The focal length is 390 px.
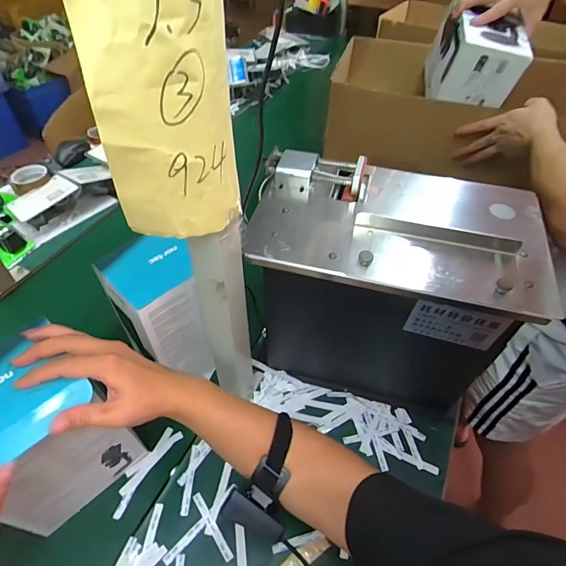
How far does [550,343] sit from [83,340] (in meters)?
0.724

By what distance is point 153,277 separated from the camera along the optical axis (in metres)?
0.524

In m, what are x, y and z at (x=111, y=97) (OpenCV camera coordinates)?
(-0.100, -0.109, 0.226)

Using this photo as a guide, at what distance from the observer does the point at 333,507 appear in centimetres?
39.3

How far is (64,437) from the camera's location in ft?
1.333

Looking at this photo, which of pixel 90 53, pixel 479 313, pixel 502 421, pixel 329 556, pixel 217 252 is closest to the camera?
pixel 90 53

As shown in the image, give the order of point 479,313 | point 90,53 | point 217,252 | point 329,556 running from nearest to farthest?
1. point 90,53
2. point 217,252
3. point 479,313
4. point 329,556

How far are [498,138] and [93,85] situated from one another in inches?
27.23

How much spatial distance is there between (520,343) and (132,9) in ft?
2.492

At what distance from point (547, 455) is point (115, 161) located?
1.480 m

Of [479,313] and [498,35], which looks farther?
[498,35]

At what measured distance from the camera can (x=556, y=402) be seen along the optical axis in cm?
71.9

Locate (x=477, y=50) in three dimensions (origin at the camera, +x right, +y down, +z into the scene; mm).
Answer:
(320, -382, 630)

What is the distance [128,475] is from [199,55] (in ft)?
1.782

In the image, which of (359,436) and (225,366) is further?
(359,436)

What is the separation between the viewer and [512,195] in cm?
51.6

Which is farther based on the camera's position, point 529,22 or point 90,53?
point 529,22

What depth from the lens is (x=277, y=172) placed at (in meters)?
0.502

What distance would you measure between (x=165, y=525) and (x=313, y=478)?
238 mm

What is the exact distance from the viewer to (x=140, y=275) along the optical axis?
1.702 feet

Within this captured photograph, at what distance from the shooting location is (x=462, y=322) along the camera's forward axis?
1.426 feet

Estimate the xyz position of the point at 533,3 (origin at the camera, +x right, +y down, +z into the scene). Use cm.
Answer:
(44.2, -49.4, 67.7)

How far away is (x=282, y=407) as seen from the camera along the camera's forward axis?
613 mm
